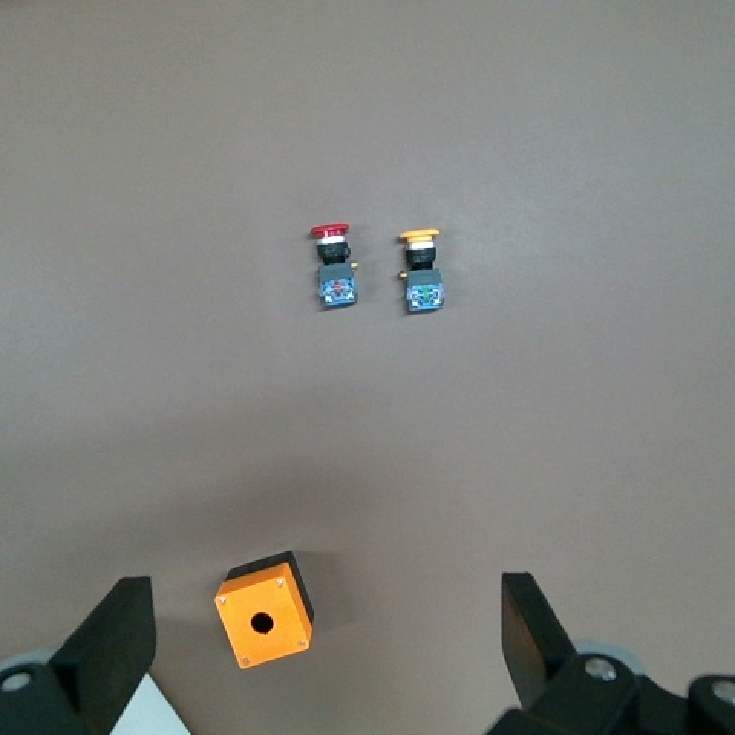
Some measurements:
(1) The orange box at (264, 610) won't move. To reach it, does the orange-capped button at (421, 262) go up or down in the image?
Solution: down
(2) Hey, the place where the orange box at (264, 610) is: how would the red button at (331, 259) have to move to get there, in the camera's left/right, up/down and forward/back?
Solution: left 0.065m, down 0.337m, back 0.003m
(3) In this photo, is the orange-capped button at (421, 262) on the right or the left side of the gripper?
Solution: right
